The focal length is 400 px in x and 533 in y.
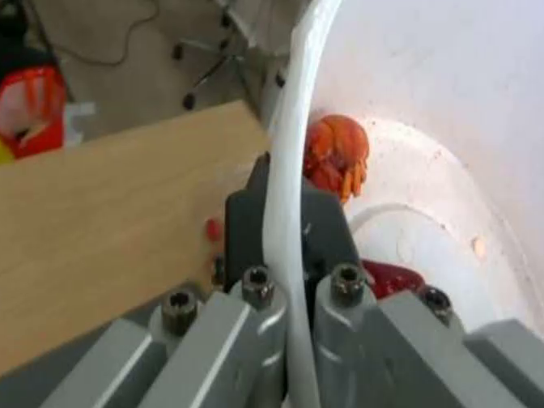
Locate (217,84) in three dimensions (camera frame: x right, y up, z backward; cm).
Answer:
(-33.8, 55.1, -237.0)

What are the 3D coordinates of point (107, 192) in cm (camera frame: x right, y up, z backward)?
(-26.1, 1.4, -60.1)

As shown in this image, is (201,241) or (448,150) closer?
(448,150)

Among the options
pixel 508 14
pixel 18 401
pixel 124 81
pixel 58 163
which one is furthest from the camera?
pixel 124 81

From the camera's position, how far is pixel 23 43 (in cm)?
180.8

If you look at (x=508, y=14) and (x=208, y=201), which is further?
(x=208, y=201)

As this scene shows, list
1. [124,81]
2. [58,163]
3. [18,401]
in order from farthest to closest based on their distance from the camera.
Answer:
[124,81] → [58,163] → [18,401]

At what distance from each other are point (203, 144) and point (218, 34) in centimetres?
213.4

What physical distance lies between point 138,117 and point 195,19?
0.986 meters

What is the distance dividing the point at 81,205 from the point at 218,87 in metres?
1.875

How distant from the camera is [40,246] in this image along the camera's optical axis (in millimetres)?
512

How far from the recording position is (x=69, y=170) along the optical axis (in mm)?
598

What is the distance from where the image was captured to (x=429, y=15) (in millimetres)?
211

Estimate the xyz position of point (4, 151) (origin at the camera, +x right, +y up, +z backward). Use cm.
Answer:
(-74.5, 10.9, -102.4)

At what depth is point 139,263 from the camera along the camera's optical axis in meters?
0.555

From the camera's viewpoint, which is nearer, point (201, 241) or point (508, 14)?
point (508, 14)

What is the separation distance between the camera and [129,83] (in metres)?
2.090

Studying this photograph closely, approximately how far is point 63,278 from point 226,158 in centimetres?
33.8

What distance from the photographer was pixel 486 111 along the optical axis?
23.9cm

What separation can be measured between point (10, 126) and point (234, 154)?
102.8cm

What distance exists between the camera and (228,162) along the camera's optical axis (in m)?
0.741

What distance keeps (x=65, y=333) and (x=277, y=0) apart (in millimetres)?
1509

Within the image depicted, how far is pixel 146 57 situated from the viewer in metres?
2.271
